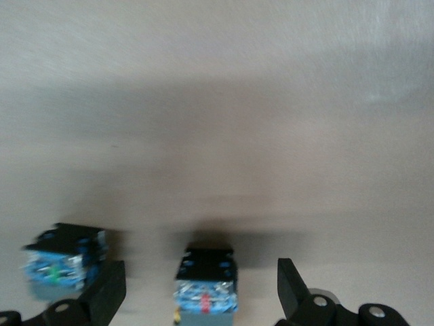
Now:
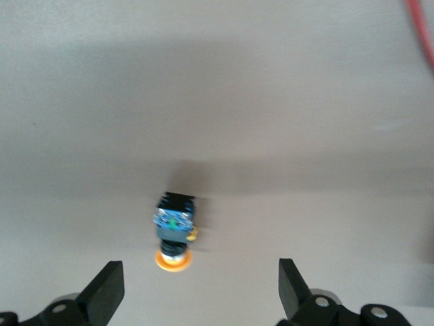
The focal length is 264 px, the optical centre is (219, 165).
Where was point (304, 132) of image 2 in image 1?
[254, 112]
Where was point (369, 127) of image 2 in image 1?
[358, 97]
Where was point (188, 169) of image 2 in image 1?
[83, 185]
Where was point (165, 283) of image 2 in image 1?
out of view
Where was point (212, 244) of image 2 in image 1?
[140, 303]
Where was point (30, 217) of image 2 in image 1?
out of view
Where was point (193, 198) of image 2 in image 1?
[99, 231]
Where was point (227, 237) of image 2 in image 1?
[160, 290]
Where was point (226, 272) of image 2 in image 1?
out of view
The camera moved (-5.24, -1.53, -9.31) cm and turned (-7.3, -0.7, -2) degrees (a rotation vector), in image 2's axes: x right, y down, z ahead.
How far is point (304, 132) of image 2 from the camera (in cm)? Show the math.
In image 1: (254, 112)
Lens distortion: small
Corrected for the turn = (254, 112) rotated by (7.3, 0.7, 2) degrees = (261, 77)
Shift in y = 77 − 132 = -55 px
Pixels from centre = 77 − 165 = -88 px
Depth = (focal length × move down − pixels from centre × move ahead) / shift = (264 × (-1.53) − (-88) × (-9.31)) / (-55) = (-403.92 − 819.28) / (-55) = -1223.2 / (-55) = 22.2 cm
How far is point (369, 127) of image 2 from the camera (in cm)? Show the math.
In image 1: (358, 97)
Lens distortion: small
Corrected for the turn = (358, 97) rotated by (7.3, 0.7, 2) degrees = (371, 64)
Shift in y = 64 − 127 = -63 px
Pixels from centre = 64 − 165 = -101 px
Depth = (focal length × move down − pixels from centre × move ahead) / shift = (264 × (-1.53) − (-101) × (-9.31)) / (-63) = (-403.92 − 940.31) / (-63) = -1344.23 / (-63) = 21.3 cm
